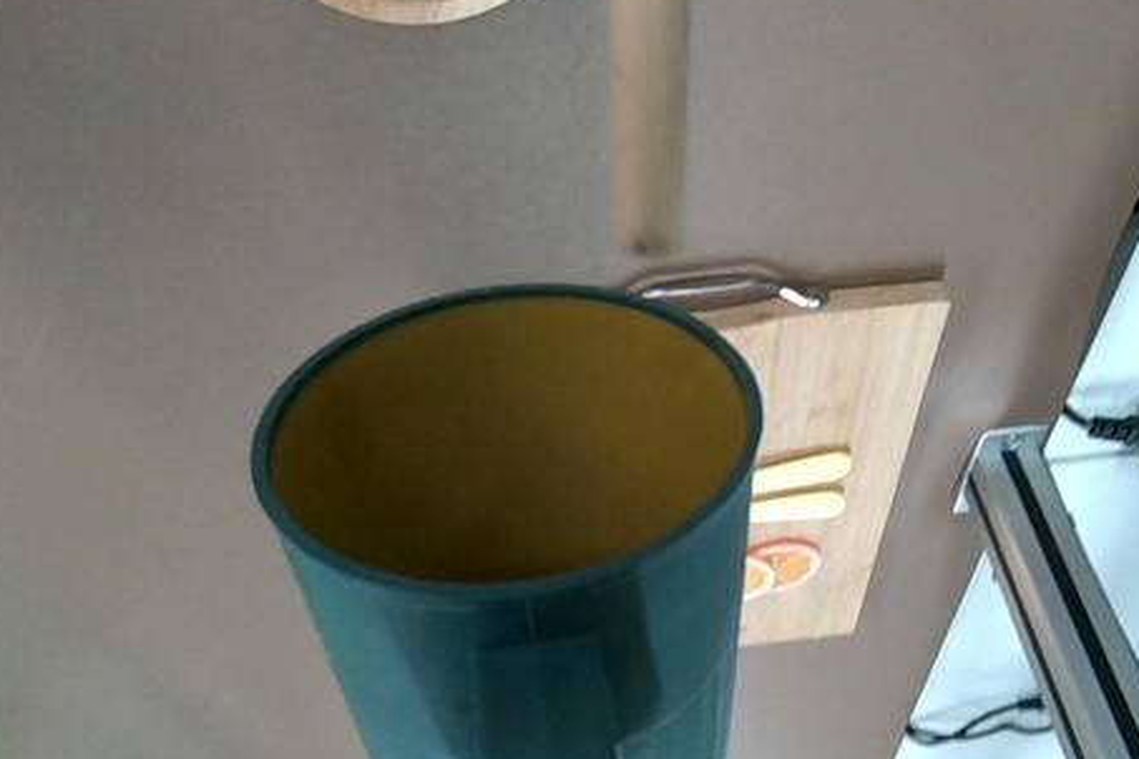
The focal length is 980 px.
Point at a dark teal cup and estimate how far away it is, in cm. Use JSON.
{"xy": [501, 476], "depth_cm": 19.8}
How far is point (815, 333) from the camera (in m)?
0.474
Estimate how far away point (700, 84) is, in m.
0.381
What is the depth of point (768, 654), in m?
0.776
